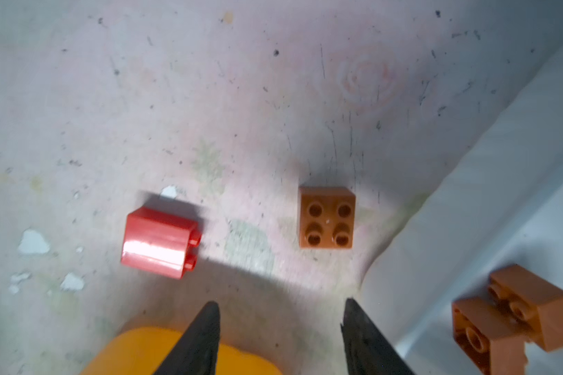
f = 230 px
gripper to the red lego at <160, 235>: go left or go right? Going by the photo, left.
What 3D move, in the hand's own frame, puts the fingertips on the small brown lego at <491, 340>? Move 12.5 centimeters to the right, 5.1 centimeters down and 1.7 centimeters forward.
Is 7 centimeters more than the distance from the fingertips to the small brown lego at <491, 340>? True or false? false
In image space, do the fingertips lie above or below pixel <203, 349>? The fingertips appear above pixel <203, 349> in the image.
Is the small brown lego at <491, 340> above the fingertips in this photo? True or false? False.
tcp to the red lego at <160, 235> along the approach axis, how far 5.1 centimeters ahead.
